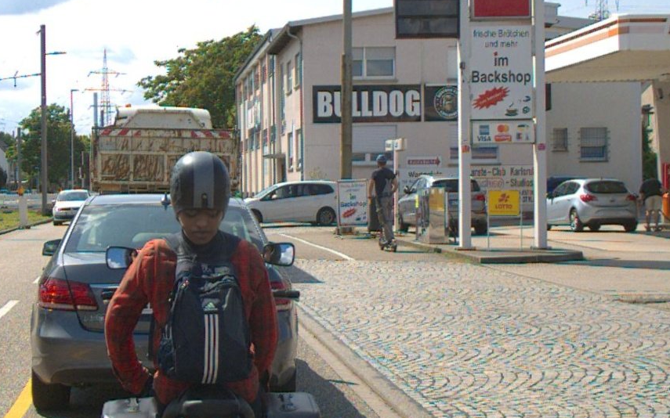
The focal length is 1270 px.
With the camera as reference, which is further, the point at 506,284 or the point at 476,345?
the point at 506,284

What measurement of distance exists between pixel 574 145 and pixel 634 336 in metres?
50.2

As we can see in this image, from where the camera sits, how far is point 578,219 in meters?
37.1

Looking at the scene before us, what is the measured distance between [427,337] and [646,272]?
935cm

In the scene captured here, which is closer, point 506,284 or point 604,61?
point 506,284

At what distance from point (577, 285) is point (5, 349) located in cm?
896

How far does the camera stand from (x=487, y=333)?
12.9m

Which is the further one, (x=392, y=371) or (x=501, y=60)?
(x=501, y=60)

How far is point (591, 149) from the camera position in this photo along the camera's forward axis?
61.9 meters

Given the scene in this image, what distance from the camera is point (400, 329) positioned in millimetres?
13759

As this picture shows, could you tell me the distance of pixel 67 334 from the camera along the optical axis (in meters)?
7.76

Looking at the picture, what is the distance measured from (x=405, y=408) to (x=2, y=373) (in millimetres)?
3443

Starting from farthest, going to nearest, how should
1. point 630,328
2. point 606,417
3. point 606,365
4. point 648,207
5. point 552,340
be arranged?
point 648,207 > point 630,328 > point 552,340 > point 606,365 > point 606,417

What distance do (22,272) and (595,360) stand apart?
1368 centimetres

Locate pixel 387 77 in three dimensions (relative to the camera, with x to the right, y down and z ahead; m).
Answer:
(2.03, -4.94, 50.39)

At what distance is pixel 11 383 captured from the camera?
389 inches

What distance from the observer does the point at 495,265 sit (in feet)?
74.5

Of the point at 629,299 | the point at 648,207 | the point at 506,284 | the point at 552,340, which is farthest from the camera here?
the point at 648,207

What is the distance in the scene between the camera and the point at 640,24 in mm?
29515

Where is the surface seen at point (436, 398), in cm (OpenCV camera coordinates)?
(73, 131, 936)

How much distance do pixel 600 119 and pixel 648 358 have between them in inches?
2058

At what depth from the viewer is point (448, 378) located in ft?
33.3

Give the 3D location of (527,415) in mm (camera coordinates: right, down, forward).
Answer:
(1260, 1299, 8570)
